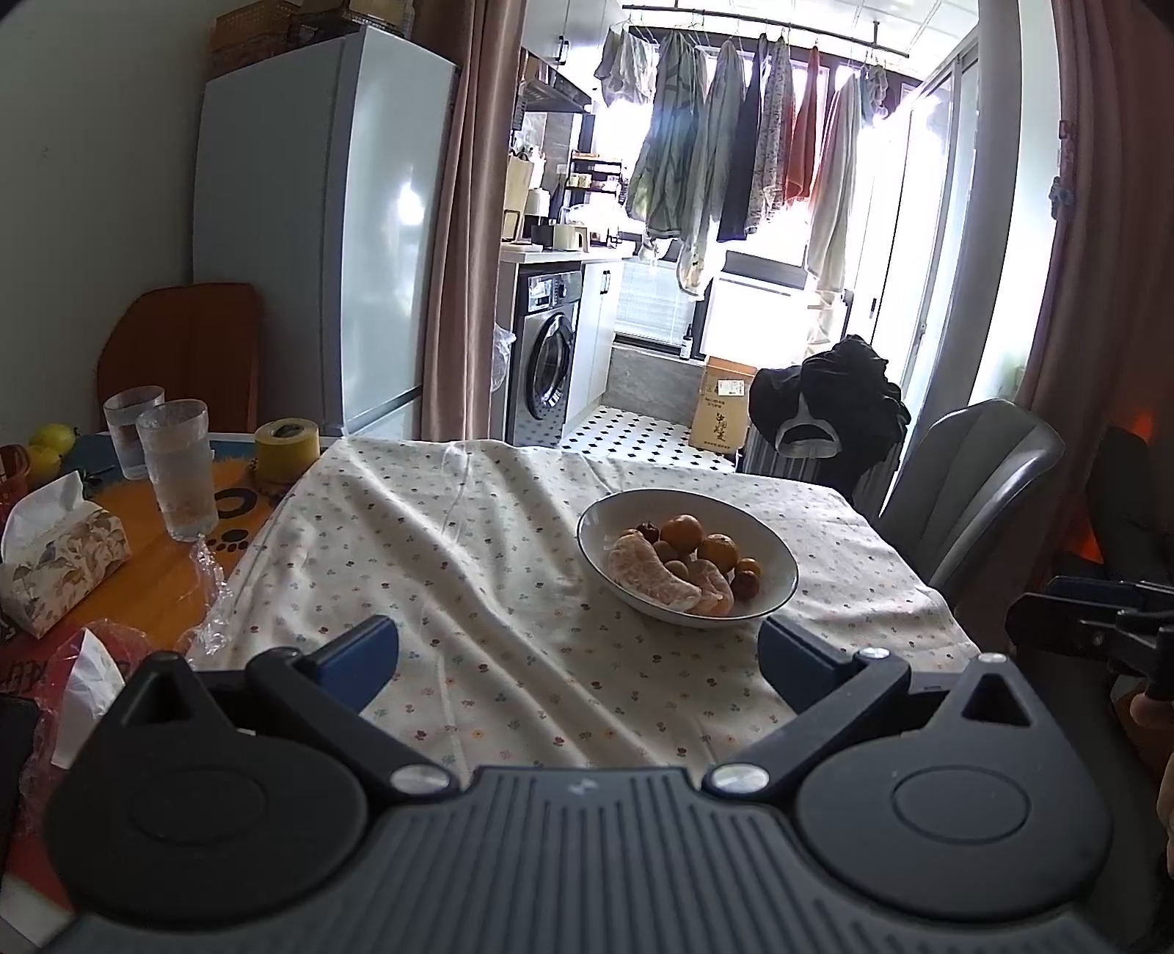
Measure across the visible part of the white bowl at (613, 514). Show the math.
Physical size ≈ 20.3 cm
Opposite edges: (577, 525), (793, 592)
Size in pixels = √((793 − 577)² + (592 − 525)²) = 226 px
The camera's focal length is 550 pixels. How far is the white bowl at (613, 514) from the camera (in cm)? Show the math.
Distance from the camera = focal length × physical size / size in pixels = 550 × 20.3 / 226 = 49.4 cm
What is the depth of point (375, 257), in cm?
102.6
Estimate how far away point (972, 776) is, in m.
0.049
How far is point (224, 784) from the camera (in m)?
0.049
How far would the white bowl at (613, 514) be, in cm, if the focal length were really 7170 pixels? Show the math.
Distance from the camera = focal length × physical size / size in pixels = 7170 × 20.3 / 226 = 644.0 cm
